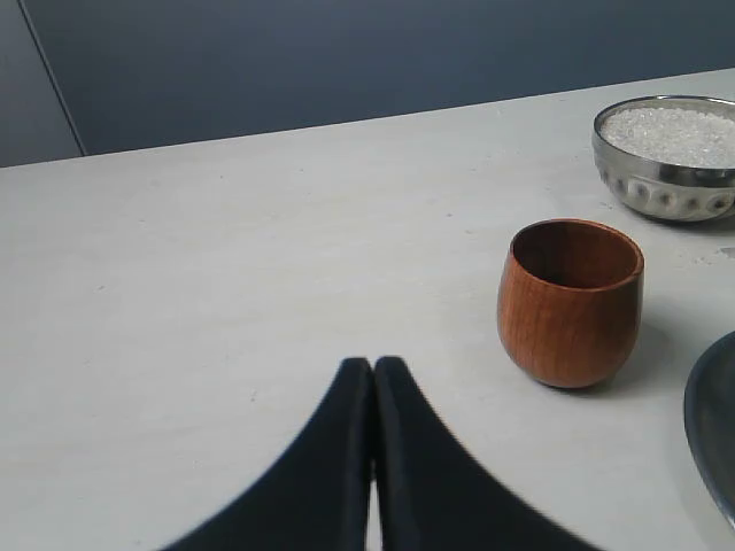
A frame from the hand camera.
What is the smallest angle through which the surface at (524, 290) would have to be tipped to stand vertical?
5°
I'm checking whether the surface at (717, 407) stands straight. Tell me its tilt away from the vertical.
79°
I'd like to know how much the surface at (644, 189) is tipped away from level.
74°
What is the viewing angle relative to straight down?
53°
